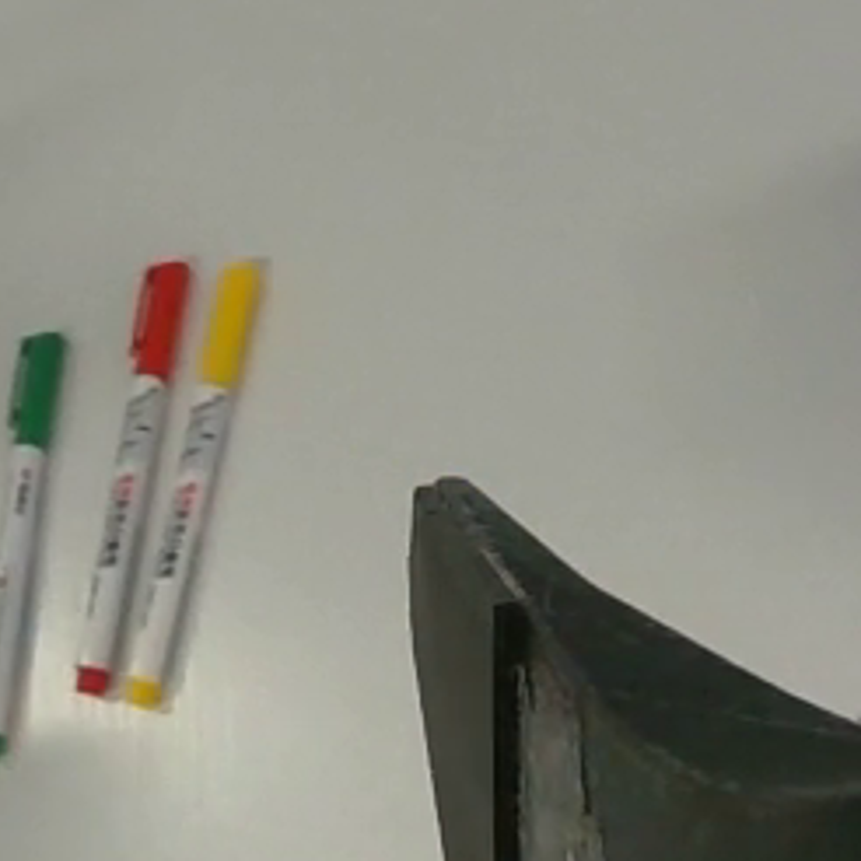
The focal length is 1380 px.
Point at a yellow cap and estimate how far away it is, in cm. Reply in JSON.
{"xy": [243, 278], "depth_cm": 44.8}
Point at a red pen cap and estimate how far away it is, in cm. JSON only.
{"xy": [166, 285], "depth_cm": 45.6}
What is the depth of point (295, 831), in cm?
37.7
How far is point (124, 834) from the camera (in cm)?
39.7
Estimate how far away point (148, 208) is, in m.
0.48
